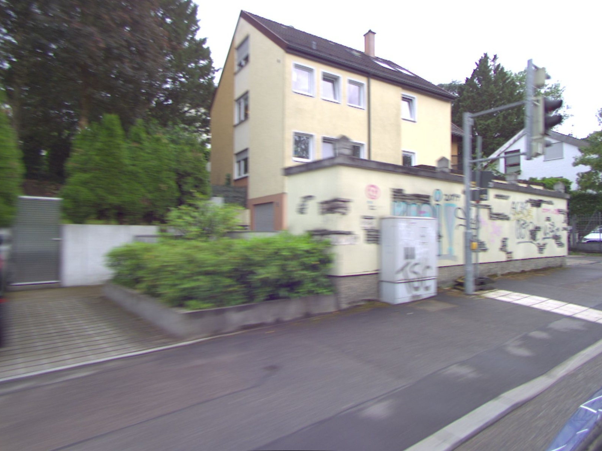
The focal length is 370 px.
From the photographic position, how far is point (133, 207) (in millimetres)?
9923

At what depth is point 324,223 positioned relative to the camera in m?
6.39

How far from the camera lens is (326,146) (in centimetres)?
1581

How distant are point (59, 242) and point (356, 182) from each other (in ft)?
24.2

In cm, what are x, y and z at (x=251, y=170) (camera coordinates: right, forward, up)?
(-225, 1688, 242)

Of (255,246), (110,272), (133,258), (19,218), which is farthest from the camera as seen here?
(19,218)

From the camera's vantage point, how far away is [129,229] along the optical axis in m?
10.0

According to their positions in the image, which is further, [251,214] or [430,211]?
[251,214]

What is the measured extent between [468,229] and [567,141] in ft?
97.2

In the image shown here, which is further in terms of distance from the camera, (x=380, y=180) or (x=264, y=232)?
(x=380, y=180)

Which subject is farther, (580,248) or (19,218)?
(580,248)

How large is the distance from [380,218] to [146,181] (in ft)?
22.0

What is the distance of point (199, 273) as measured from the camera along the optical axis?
5156mm

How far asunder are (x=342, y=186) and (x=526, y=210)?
6533 millimetres

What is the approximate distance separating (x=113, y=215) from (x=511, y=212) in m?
10.3

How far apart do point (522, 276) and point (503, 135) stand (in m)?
46.2

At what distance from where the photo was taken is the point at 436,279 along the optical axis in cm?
763

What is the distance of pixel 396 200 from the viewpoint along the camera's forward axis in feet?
22.7

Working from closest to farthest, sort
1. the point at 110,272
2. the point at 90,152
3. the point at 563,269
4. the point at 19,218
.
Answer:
the point at 110,272 → the point at 19,218 → the point at 90,152 → the point at 563,269

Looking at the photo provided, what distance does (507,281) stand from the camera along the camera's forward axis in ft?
27.4

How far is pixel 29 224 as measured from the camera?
339 inches

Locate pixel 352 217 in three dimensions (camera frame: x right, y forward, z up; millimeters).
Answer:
(861, 6294, 139)

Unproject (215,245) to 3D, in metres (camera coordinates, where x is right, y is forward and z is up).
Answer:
(-1.28, 5.53, -0.29)
